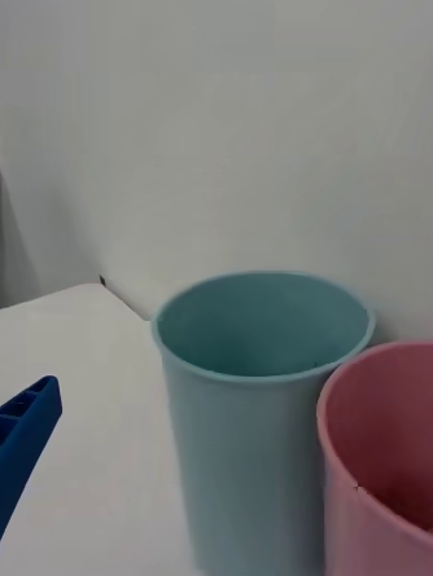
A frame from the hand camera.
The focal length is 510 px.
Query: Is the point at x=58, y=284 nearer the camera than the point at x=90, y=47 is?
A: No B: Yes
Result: A
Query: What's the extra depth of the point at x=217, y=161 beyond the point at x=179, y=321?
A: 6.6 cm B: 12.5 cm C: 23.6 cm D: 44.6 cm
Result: B
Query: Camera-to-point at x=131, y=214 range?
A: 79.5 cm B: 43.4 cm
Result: A
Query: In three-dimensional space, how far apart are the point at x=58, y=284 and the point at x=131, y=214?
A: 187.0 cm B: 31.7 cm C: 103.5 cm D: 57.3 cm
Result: D
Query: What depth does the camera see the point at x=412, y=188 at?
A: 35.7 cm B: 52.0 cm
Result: A
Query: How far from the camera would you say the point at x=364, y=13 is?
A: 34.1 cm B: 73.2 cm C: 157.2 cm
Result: A
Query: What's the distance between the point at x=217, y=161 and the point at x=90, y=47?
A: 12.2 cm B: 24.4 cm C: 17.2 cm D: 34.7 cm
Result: D
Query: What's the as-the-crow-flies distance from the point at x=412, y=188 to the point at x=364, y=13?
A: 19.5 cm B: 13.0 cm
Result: B
